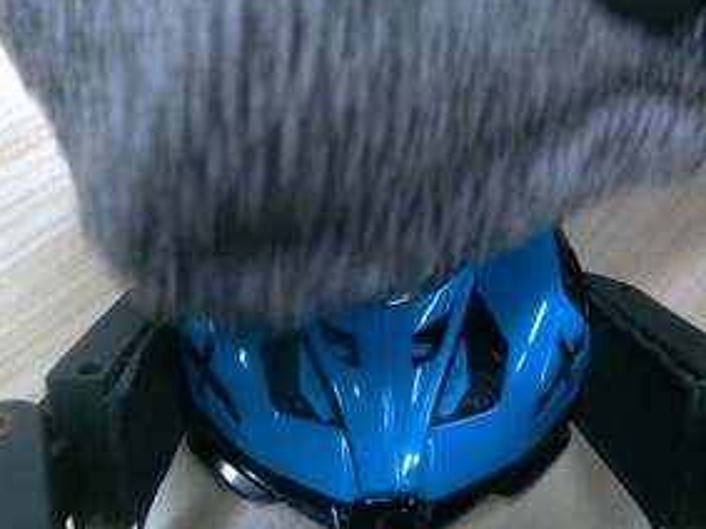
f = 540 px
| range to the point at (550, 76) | 6.1 centimeters |
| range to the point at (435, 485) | 7.2 centimeters |
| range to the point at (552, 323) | 7.8 centimeters |
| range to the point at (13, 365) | 10.3 centimeters |
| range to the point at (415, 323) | 7.8 centimeters |
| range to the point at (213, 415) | 7.4 centimeters |
